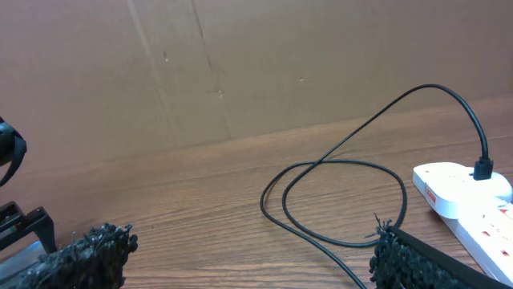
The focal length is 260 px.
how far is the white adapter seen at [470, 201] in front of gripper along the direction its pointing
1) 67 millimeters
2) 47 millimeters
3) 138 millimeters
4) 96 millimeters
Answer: 3
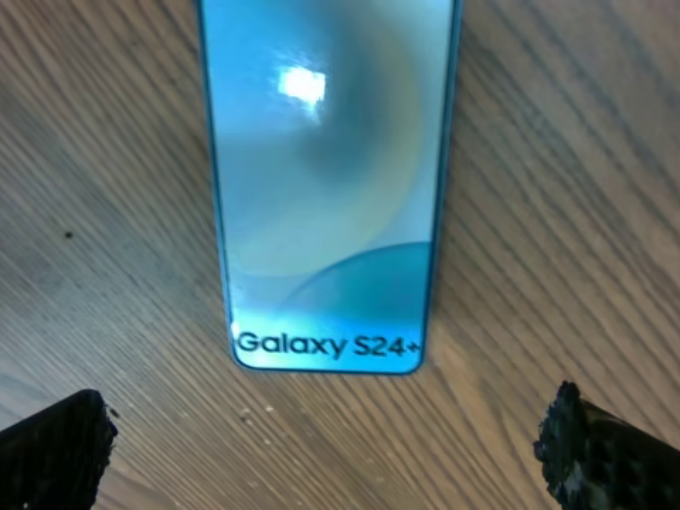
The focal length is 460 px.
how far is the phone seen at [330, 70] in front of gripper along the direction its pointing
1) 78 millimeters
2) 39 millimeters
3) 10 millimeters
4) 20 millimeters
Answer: 1
